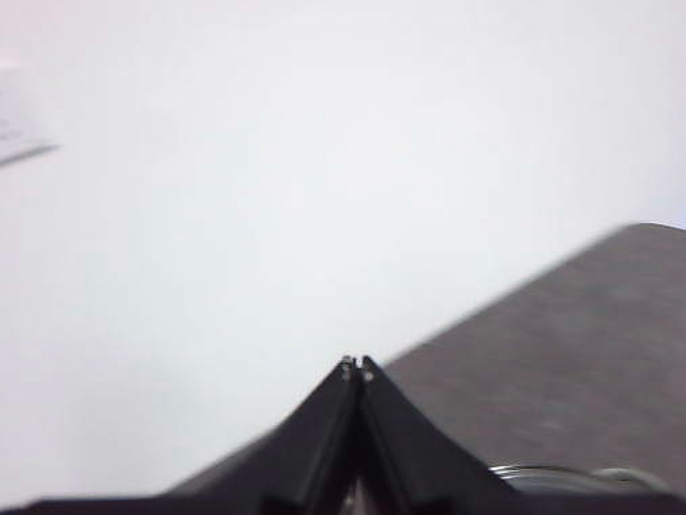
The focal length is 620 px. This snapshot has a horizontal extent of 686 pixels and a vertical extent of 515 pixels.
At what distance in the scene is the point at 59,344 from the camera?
0.725 meters

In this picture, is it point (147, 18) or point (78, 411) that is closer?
point (147, 18)

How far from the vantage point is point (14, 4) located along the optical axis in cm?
61.1

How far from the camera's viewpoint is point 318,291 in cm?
88.8

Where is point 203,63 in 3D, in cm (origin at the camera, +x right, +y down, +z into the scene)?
(-16.2, -22.5, 71.7)

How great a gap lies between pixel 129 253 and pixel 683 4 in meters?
1.069

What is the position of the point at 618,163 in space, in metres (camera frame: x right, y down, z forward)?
(0.522, -0.178, 1.160)

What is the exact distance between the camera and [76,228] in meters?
0.699

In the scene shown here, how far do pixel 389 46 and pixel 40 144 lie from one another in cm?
45.1

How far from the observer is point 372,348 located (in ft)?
3.189

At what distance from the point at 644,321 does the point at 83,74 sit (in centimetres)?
80.5

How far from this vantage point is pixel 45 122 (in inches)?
25.75

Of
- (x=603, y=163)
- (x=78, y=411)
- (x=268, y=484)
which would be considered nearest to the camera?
(x=268, y=484)

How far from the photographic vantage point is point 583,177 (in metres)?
1.117

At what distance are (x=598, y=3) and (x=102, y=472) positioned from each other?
3.363 ft

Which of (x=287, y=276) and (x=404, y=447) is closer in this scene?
(x=404, y=447)

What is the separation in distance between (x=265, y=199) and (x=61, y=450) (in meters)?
0.395

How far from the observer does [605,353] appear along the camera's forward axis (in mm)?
852

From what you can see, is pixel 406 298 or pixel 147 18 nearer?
pixel 147 18

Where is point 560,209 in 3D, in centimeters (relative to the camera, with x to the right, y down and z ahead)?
(39.3, -8.6, 110.8)

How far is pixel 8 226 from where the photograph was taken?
66.4 centimetres

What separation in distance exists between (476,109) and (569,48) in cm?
21.4

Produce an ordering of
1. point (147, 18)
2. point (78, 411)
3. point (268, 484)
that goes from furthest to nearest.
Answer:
point (78, 411) > point (147, 18) > point (268, 484)
